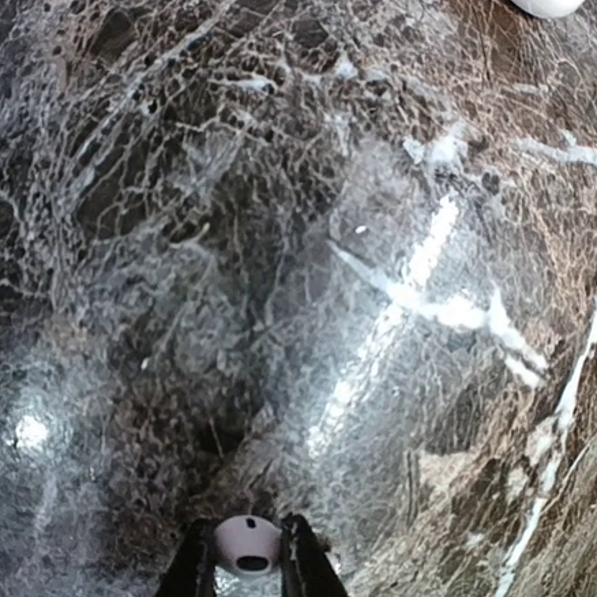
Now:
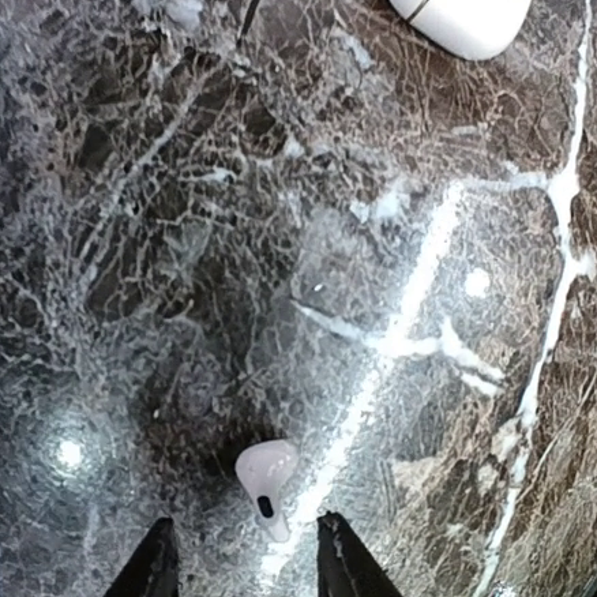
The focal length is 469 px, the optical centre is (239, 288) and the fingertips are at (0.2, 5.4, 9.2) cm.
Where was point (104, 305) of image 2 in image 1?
[97, 219]
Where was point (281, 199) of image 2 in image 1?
[327, 121]
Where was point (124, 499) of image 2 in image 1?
[91, 471]
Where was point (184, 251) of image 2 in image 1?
[206, 164]
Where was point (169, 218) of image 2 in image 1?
[192, 123]
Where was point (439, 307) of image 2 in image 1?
[490, 275]
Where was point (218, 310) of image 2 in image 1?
[239, 240]
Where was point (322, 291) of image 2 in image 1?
[364, 234]
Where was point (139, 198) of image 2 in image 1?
[159, 95]
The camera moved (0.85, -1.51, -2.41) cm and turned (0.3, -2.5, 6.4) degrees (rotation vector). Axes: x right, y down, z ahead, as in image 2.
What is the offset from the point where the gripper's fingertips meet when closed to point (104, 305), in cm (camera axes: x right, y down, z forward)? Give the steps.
In image 1: (97, 219)
Lens distortion: small
Without the rotation = (97, 219) rotated by (-0.3, 2.5, -6.4) degrees = (113, 237)
Disparity in y = 237 - 305 = -68 px
Pixels from centre = 237 - 288 = -51 px
Depth = (focal length * move down - pixels from centre * move ahead) / disparity = (469 * (-1.51) - (-51) * (-2.41)) / (-68) = (-708.19 - 122.91) / (-68) = -831.1 / (-68) = 12.2 cm
Right of the camera = (x - centre x) * depth / focal length = (104 - 239) * 12.2 / 469 = -3.5 cm
Down from the camera = (y - centre y) * depth / focal length = (305 - 288) * 12.2 / 469 = 0.4 cm
Offset = (right, down, depth) - fingertips = (-3.5, 0.4, 12.2) - (0.2, 5.4, 9.2) = (-3.7, -5.0, 3.0) cm
Between the fingers? no
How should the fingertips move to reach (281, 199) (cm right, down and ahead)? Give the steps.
In image 1: (327, 121)
Lens distortion: small
Without the rotation = (327, 121) rotated by (-0.3, 2.5, -6.4) degrees = (329, 112)
Disparity in y = 112 - 199 = -87 px
Pixels from centre = 112 - 288 = -176 px
Depth = (focal length * move down - pixels from centre * move ahead) / disparity = (469 * (-1.51) - (-176) * (-2.41)) / (-87) = (-708.19 - 424.16) / (-87) = -1132.35 / (-87) = 13.0 cm
Right of the camera = (x - centre x) * depth / focal length = (281 - 239) * 13.0 / 469 = 1.2 cm
Down from the camera = (y - centre y) * depth / focal length = (199 - 288) * 13.0 / 469 = -2.5 cm
Offset = (right, down, depth) - fingertips = (1.2, -2.5, 13.0) - (0.2, 5.4, 9.2) = (1.0, -7.9, 3.8) cm
Between the fingers? no
